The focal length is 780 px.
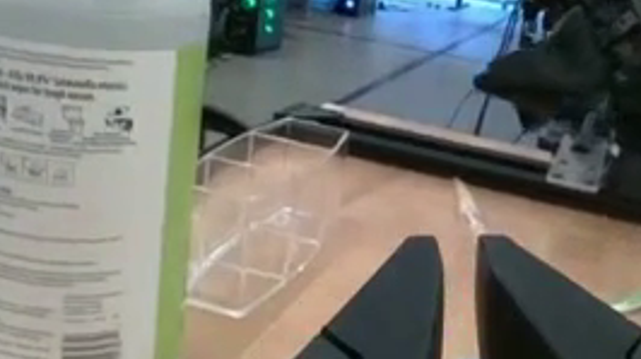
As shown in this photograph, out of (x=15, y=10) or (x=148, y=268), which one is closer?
(x=15, y=10)

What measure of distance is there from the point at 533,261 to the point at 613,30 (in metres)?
0.496

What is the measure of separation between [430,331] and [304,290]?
0.461 meters

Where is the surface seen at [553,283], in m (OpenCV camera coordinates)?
(0.026, 0.012, 0.087)

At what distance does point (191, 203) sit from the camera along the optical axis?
390 millimetres

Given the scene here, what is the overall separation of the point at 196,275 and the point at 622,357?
1.583ft

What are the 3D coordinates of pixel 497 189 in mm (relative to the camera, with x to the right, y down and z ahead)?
(175, 9, 761)

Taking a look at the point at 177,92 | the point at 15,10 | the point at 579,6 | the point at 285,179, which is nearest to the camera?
the point at 15,10

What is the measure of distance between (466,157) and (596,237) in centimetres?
17.1

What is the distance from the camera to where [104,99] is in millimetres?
325

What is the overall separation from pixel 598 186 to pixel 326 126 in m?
0.285

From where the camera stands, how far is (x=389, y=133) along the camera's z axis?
2.793ft

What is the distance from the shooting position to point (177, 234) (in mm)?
380

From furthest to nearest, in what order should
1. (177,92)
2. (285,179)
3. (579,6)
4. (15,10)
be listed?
(285,179) → (579,6) → (177,92) → (15,10)

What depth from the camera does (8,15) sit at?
0.313m

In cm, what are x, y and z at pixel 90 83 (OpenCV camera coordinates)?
(-9.2, -3.9, 32.1)

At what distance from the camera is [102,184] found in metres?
0.338

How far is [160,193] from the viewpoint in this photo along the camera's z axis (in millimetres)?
358

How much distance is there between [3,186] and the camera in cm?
33.7

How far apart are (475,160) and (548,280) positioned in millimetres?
719

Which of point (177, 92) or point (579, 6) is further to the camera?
point (579, 6)

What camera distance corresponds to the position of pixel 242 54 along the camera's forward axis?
4.963m
